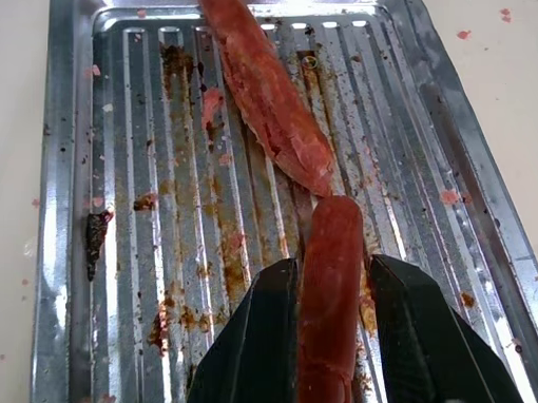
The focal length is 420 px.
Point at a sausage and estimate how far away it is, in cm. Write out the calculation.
Pixel: (285, 128)
Endpoints: (236, 105), (288, 75)
Apparent size = √((288 - 236)² + (105 - 75)²) = 60 px
Actual size ≈ 2.2 cm
Depth = focal length × actual size / apparent size = 420 × 2.2 / 60 = 15.4 cm
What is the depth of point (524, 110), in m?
0.196
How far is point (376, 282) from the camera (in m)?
0.101
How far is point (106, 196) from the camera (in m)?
0.139
